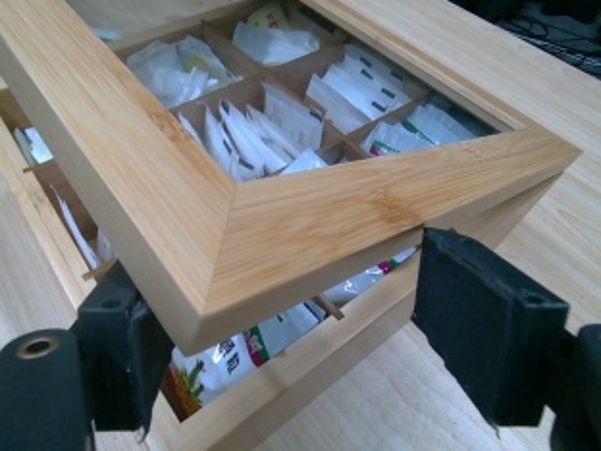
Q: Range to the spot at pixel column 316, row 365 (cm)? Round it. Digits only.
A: 15
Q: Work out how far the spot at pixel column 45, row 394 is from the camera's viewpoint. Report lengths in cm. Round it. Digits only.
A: 5
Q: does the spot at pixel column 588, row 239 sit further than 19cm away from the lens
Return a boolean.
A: True
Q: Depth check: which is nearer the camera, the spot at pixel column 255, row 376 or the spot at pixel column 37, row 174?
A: spot at pixel column 255, row 376
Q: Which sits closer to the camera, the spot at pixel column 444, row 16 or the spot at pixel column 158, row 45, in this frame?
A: spot at pixel column 158, row 45
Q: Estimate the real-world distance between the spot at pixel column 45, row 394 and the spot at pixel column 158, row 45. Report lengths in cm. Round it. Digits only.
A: 25
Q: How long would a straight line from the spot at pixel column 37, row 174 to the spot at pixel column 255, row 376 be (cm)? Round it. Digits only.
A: 14
